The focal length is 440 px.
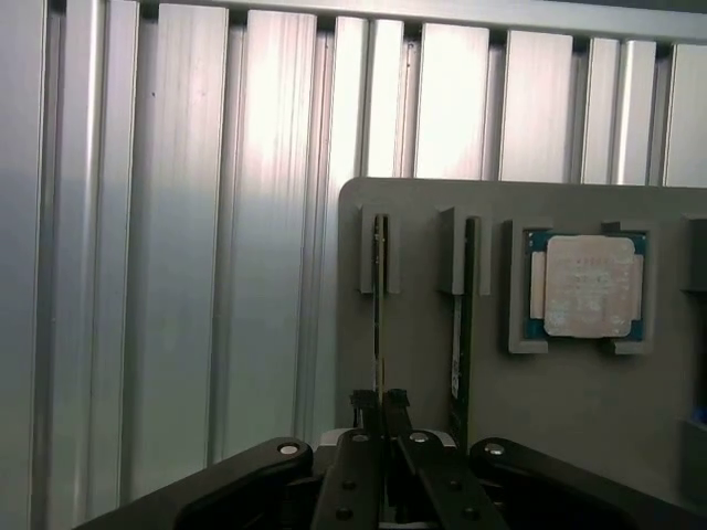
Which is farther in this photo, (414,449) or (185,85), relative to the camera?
(185,85)

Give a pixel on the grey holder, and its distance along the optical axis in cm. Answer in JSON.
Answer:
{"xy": [552, 425], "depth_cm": 19.7}

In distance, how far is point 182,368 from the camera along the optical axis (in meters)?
0.199

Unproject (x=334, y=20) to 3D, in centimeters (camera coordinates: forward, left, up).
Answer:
(20.0, 0.8, 11.6)

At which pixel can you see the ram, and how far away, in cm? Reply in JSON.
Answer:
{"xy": [379, 299], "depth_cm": 17.2}

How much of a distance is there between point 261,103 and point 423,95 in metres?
0.074

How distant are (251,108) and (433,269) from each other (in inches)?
4.33

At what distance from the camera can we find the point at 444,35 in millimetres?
199

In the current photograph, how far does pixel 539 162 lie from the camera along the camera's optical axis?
7.95 inches

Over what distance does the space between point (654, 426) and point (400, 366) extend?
0.402 feet

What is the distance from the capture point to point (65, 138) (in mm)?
194

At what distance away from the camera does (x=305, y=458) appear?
0.328 feet

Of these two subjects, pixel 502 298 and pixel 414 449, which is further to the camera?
pixel 502 298

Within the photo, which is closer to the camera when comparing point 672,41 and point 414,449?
point 414,449

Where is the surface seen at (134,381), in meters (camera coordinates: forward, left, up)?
(0.198, 0.100, -0.051)

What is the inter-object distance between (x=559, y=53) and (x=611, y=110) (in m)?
0.037

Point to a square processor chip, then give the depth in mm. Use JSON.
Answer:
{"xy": [586, 284], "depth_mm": 183}

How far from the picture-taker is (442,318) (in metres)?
0.194

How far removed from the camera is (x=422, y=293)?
19.3 cm

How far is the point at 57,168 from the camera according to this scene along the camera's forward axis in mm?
195
